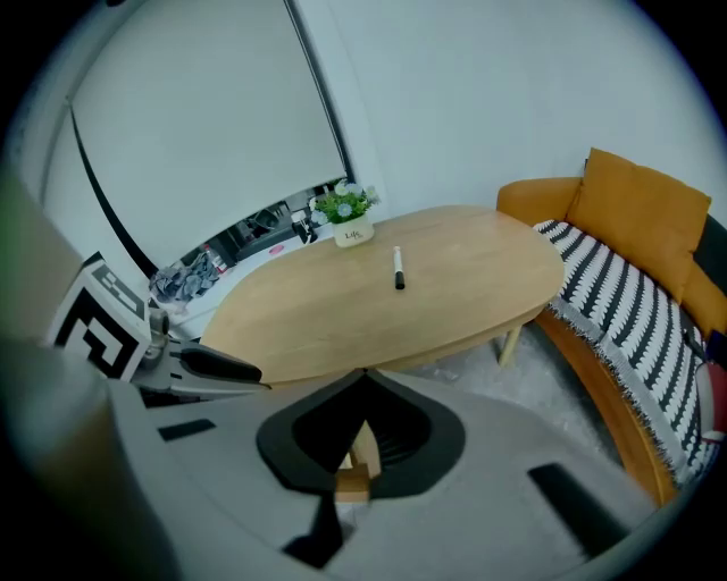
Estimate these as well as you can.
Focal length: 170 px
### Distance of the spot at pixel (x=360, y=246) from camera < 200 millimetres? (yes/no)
No

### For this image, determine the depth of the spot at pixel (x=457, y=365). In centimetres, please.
Approximately 57.8 centimetres.

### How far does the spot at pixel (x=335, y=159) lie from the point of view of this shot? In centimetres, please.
About 64.5 centimetres from the camera.

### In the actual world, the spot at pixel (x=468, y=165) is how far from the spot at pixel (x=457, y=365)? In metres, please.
roughly 0.844 metres

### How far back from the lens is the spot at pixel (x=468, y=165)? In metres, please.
The depth is 0.594 metres.

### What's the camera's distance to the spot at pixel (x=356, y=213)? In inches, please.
The spot at pixel (x=356, y=213) sits about 17.8 inches away.

